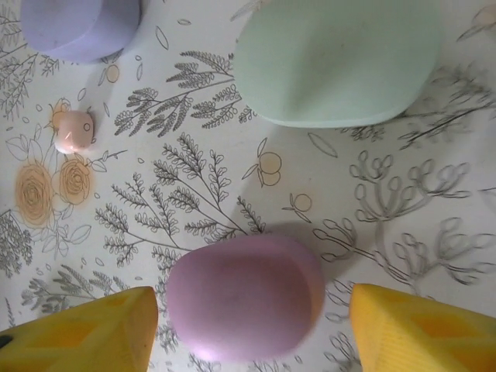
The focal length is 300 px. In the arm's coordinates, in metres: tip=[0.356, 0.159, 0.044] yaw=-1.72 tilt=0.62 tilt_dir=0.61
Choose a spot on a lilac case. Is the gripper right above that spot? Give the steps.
Lilac case: at (78, 31)
Where the gripper would land: (257, 298)
Gap right in the image ≈ -0.082 m
Gap up in the image ≈ 0.104 m
Image right, in the arm's axes = (cos(yaw), sin(yaw)) = (cos(-1.72), sin(-1.72)) = (-0.149, -0.989)
Image up, in the arm's axes = (-sin(yaw), cos(yaw)) = (0.989, -0.149)
Move = gap right × image right + gap up × image up = -0.082 × (-0.149, -0.989) + 0.104 × (0.989, -0.149) = (0.115, 0.066) m
New position = tip + move = (0.356, 0.159) + (0.115, 0.066) = (0.471, 0.225) m
Length of the move = √(0.115² + 0.066²) = 0.133 m
Lined up (within 0.02 m)? 0.133 ≥ 0.02, so no
